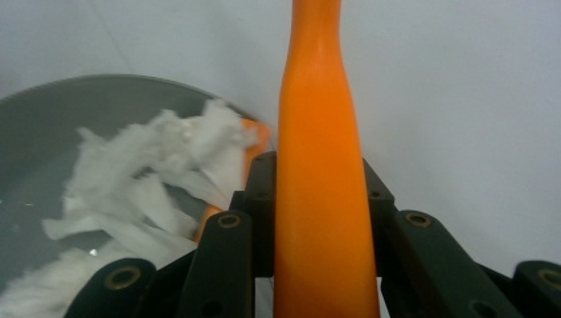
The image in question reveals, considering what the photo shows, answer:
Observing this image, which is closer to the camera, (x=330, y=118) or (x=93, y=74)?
(x=330, y=118)

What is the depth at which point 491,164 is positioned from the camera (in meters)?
0.14

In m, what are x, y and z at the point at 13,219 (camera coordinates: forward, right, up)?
(0.148, -0.138, -0.031)

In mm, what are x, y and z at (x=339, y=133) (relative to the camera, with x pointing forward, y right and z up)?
(83, 17, 8)

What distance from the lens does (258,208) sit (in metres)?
0.08

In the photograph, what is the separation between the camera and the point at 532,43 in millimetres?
161

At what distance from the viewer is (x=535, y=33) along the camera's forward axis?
16.4 centimetres

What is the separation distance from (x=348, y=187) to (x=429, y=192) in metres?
0.08

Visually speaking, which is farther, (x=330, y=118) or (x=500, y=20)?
(x=500, y=20)

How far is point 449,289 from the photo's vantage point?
5.0 centimetres

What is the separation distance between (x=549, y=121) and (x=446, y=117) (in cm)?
4.7

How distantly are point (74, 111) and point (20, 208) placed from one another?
0.197 ft

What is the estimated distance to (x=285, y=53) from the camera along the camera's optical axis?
0.18 metres

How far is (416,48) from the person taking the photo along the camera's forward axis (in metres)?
0.17

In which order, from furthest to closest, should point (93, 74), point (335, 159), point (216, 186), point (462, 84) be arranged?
point (93, 74) → point (462, 84) → point (216, 186) → point (335, 159)

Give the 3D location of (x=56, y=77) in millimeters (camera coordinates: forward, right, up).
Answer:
(193, -151, 56)

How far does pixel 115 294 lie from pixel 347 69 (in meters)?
0.16

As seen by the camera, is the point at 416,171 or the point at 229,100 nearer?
the point at 416,171

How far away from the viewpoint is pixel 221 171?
5.42 inches

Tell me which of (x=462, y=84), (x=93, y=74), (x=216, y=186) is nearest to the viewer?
(x=216, y=186)

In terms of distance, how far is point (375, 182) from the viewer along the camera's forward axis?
87 mm

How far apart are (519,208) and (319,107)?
10.8cm

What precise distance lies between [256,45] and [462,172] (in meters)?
0.14
